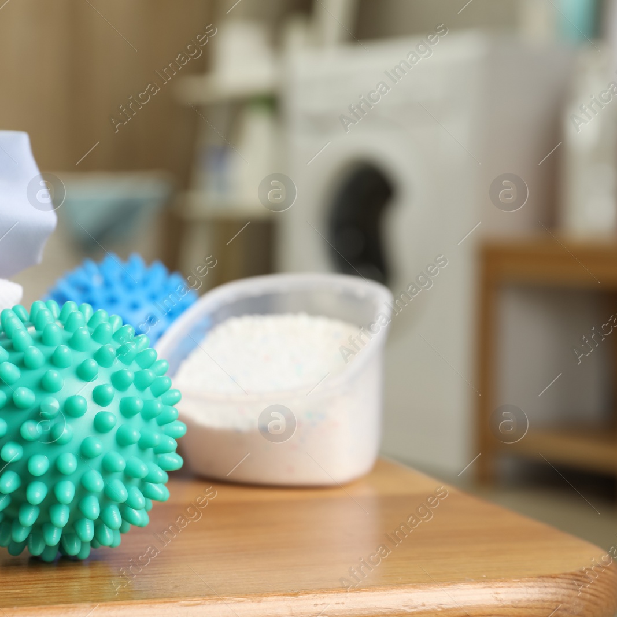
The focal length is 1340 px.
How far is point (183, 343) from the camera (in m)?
0.480
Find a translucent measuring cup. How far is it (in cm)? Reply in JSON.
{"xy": [287, 416], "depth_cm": 44.8}
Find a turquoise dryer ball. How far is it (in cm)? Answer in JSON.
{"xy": [54, 430], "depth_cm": 35.0}
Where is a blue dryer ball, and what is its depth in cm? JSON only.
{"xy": [129, 291], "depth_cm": 48.3}
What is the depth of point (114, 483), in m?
0.353
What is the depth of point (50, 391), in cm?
35.4
